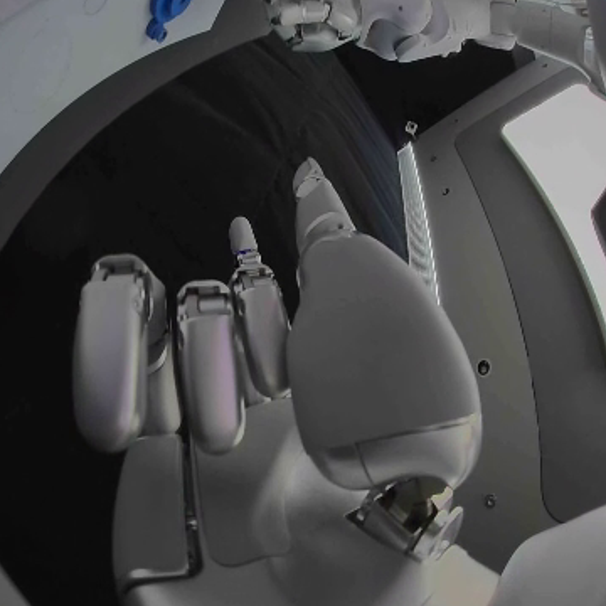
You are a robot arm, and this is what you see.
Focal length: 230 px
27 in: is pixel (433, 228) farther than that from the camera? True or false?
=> true
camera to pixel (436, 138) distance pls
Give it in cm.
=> around 207.7 cm
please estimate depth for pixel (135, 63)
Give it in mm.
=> around 173 mm
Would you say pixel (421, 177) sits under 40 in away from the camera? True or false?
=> false
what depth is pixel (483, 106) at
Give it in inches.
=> around 66.0 in
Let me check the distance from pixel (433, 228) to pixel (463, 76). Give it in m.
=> around 1.827 m
